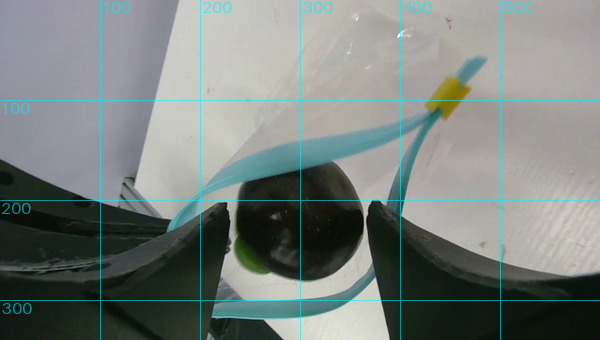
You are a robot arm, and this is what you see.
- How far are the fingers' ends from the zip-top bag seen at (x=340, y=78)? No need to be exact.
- 10 in
